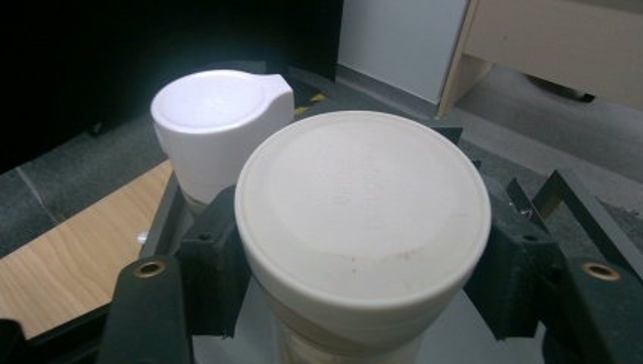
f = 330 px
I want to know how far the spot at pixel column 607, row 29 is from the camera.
About 1060 mm.
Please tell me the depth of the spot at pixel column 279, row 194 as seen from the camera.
About 74 mm.
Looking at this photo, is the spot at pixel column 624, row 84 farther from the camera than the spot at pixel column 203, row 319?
Yes.
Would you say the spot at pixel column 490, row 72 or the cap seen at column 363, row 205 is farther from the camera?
The spot at pixel column 490, row 72.
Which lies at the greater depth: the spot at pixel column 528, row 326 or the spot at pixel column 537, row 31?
The spot at pixel column 537, row 31.
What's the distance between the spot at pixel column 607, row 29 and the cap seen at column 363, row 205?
About 1436 mm.
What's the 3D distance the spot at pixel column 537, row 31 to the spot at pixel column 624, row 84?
About 333 mm.
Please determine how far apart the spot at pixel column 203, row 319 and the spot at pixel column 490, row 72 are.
About 2345 mm.
